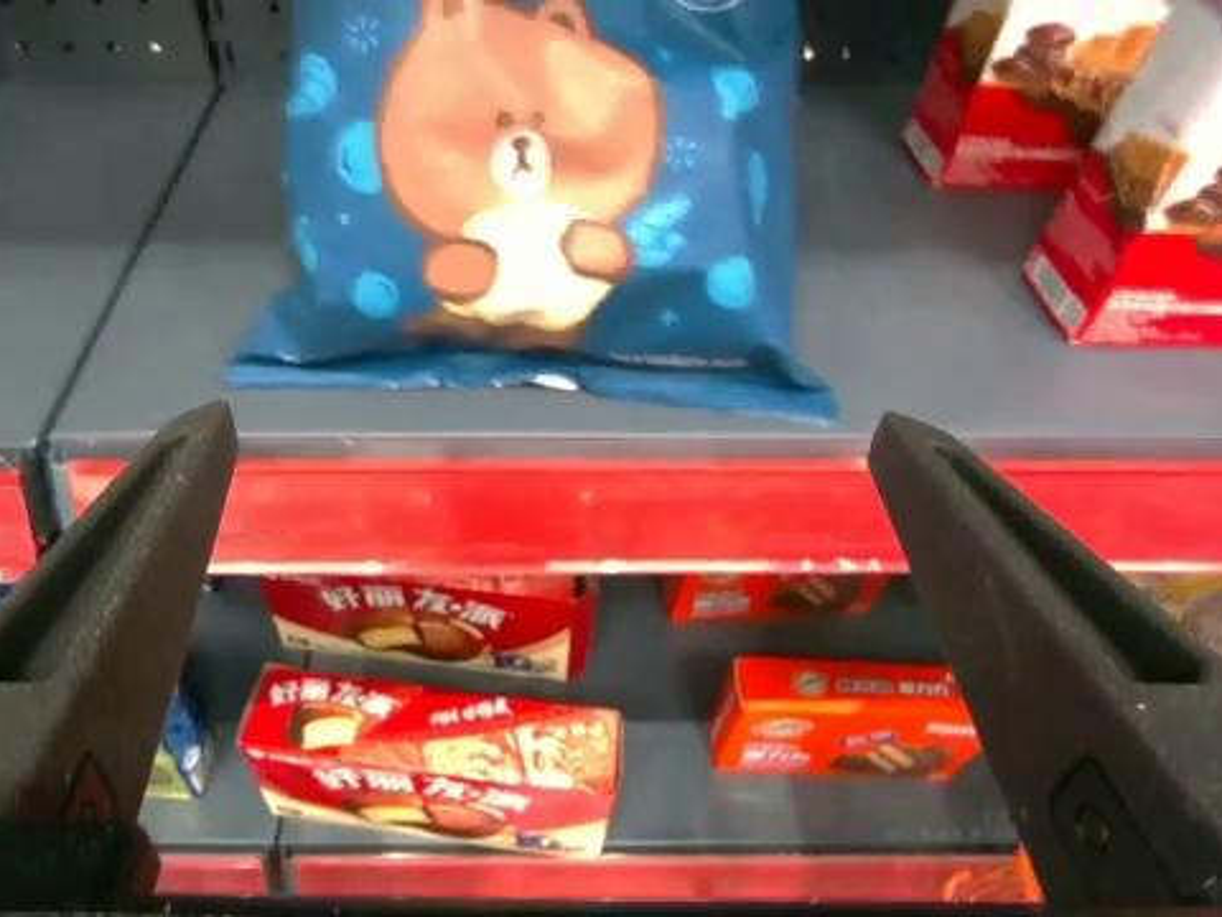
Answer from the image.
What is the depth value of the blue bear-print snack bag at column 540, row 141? Around 21.4 centimeters.
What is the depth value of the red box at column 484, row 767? Around 47.0 centimeters.
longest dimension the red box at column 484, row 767 Around 22.1 centimeters.
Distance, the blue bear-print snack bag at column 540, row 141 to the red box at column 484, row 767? Around 36.1 centimeters.
